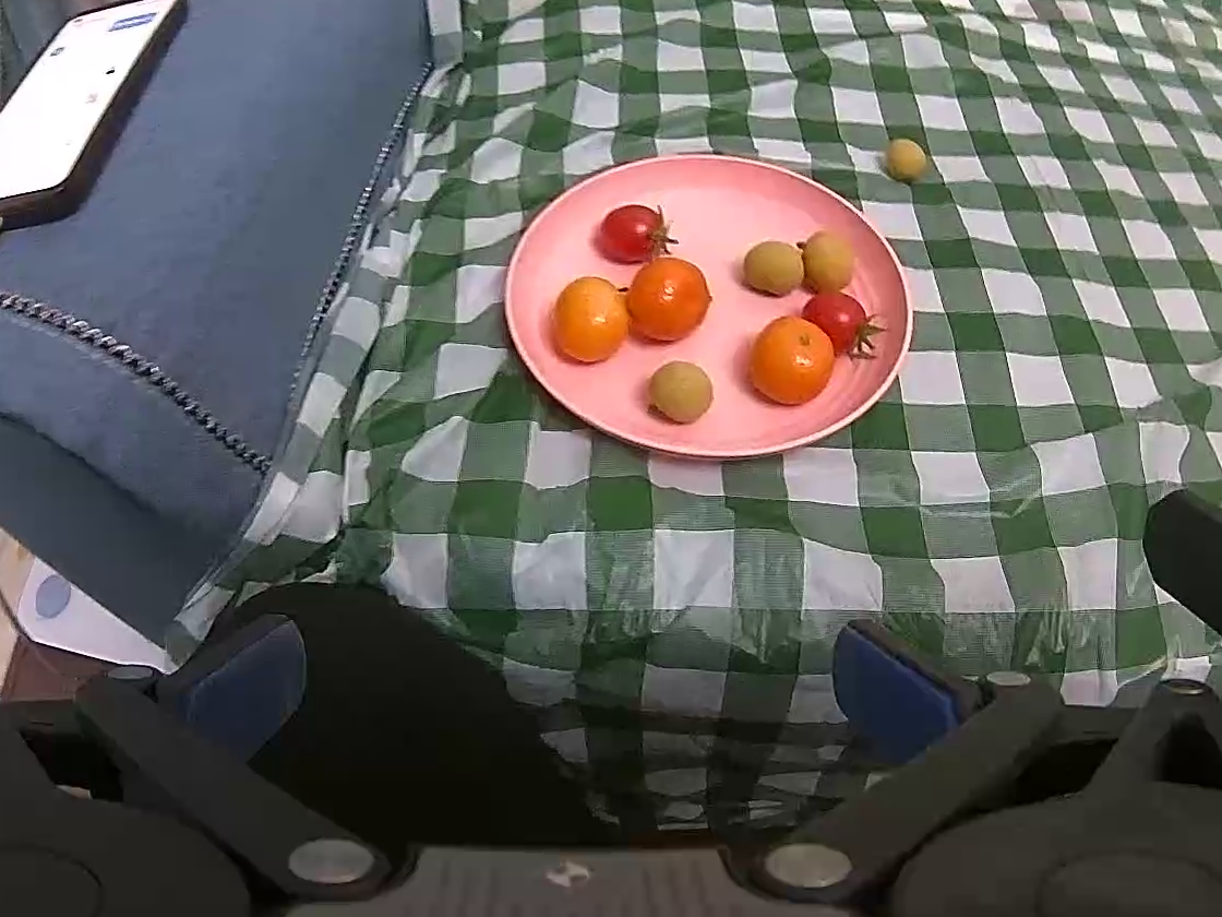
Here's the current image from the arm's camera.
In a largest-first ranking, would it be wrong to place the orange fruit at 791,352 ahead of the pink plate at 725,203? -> yes
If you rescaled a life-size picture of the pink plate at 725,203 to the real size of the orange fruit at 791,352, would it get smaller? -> yes
